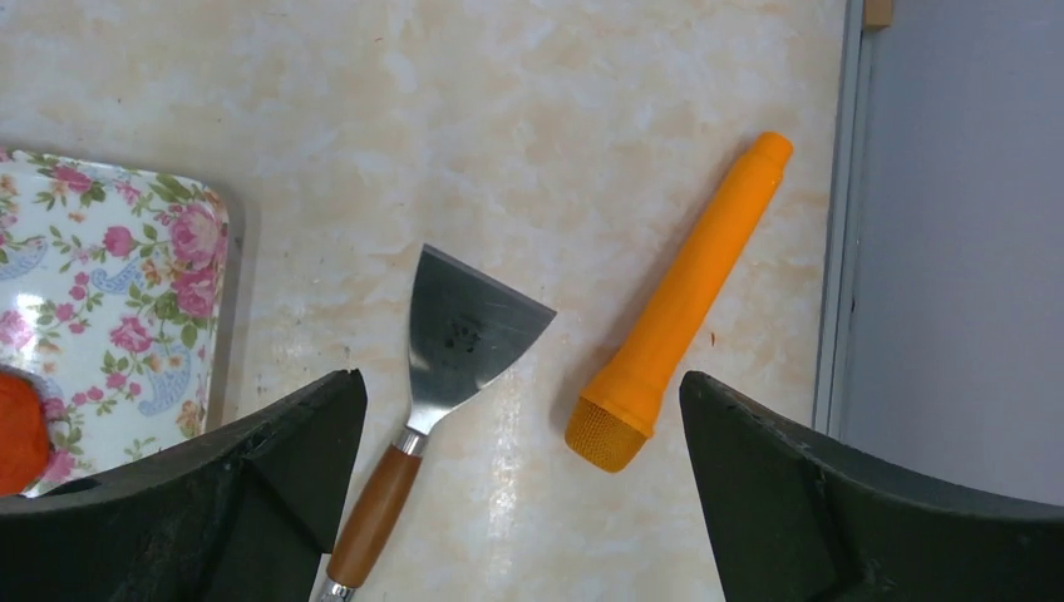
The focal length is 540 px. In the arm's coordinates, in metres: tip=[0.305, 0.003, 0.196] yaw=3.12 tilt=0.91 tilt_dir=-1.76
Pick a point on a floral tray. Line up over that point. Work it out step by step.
Floral tray: at (112, 231)
Where the gripper would land: (461, 345)
Offset right in the image ≈ -0.185 m
Offset up in the image ≈ 0.062 m
Image right, in the arm's axes = (cos(yaw), sin(yaw)) = (cos(3.12), sin(3.12)) = (-1.000, 0.022)
Image up, in the arm's axes = (-sin(yaw), cos(yaw)) = (-0.022, -1.000)
Move = offset right · image right + offset up · image up = -0.185 · (-1.000, 0.022) + 0.062 · (-0.022, -1.000) = (0.184, -0.066) m
New position = tip + move = (0.305, 0.003) + (0.184, -0.066) = (0.489, -0.063) m
Distance to move = √(0.184² + (-0.066)²) = 0.195 m
Lined up before the move (within 0.02 m)? 0.195 ≥ 0.02, so no
